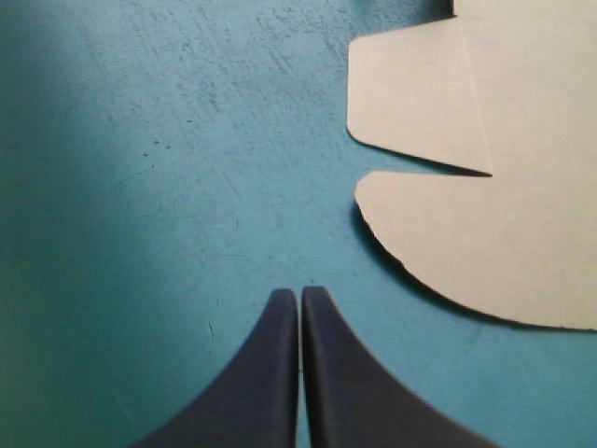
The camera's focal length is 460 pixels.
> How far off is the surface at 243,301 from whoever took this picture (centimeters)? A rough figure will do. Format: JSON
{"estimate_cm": 27}
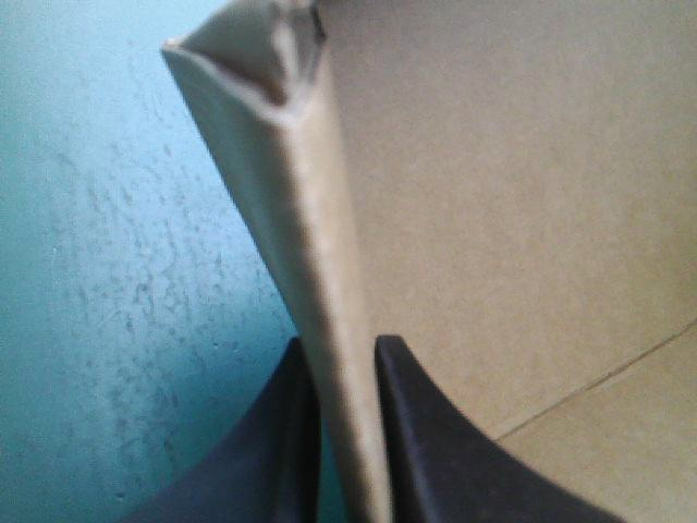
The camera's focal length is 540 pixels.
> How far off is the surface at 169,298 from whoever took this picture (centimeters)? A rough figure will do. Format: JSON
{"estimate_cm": 29}
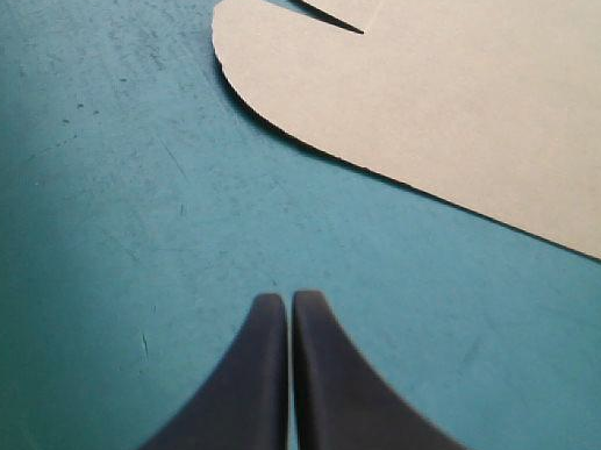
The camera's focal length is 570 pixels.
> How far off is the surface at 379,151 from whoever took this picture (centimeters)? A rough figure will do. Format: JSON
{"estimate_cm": 32}
